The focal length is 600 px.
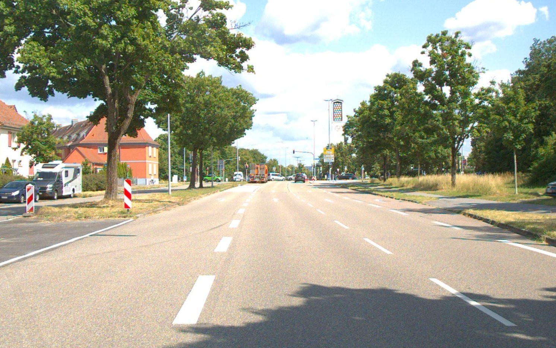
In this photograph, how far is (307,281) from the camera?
8643 mm

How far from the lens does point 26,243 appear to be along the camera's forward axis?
13.4 metres

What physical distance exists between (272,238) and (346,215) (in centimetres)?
960

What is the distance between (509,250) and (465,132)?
140 feet

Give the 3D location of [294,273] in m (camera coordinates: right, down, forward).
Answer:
(0.25, 1.47, 9.31)

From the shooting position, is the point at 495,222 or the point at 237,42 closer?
the point at 495,222

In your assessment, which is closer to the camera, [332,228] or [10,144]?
[332,228]

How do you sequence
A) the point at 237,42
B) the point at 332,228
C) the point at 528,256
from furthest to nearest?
the point at 237,42, the point at 332,228, the point at 528,256

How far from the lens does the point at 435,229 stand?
57.2 feet

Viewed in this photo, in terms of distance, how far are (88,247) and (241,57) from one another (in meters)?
17.8

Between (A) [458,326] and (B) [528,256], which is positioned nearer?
(A) [458,326]

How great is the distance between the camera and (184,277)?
8.93 m

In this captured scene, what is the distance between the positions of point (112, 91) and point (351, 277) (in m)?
21.9

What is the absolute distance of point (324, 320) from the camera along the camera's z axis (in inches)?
250

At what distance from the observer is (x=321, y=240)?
14.4 meters

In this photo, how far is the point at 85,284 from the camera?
837 cm

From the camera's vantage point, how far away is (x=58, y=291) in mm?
7841

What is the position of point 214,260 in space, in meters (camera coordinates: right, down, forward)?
(-1.14, 1.47, 10.73)

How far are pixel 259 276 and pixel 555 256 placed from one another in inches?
252

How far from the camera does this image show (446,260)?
11252 mm

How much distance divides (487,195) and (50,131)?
122 feet

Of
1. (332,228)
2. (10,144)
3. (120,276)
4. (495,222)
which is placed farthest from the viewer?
(10,144)

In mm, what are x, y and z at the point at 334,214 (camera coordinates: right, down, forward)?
(2249, 1538, 23955)
